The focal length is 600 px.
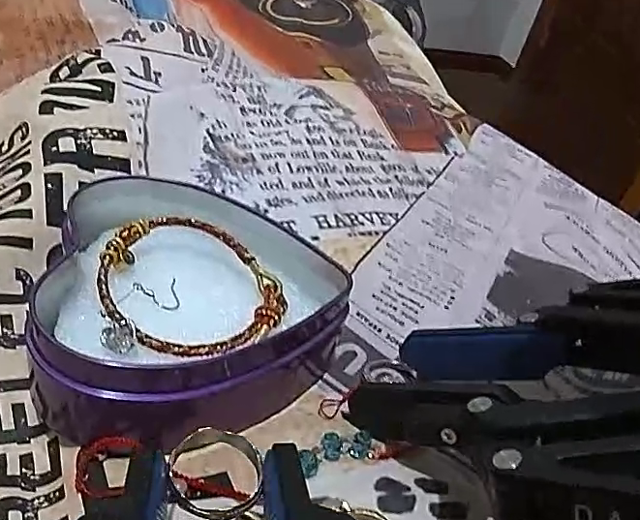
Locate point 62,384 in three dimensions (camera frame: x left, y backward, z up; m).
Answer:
(0.066, -0.140, -0.032)

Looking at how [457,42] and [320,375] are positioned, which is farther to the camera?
[457,42]

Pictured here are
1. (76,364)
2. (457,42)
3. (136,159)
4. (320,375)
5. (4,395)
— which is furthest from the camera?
(457,42)

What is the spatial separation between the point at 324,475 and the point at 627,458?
0.087 metres

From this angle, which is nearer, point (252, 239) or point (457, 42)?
point (252, 239)

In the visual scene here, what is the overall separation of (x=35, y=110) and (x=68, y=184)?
0.225 ft

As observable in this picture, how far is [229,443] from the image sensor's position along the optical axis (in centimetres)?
16.6

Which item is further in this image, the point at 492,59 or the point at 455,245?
the point at 492,59

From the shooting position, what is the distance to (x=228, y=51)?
449 millimetres

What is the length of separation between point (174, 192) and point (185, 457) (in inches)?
4.01

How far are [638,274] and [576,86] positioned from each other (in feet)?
6.288

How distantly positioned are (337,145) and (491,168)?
104 millimetres

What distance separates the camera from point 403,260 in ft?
0.862

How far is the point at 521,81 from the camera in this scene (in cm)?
216.9

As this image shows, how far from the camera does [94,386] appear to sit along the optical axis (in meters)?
0.141

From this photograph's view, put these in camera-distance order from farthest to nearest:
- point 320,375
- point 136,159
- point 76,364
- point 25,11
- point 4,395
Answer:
point 25,11, point 136,159, point 320,375, point 4,395, point 76,364

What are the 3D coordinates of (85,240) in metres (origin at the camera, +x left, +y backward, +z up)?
(0.077, -0.187, 0.007)

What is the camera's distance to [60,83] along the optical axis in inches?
11.87

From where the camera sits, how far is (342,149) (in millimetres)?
319

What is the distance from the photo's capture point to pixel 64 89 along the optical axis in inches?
11.65

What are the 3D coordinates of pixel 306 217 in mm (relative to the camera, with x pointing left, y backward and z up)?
(6, -270, 19)

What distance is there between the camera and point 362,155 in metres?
0.323

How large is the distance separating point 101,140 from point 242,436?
0.524ft
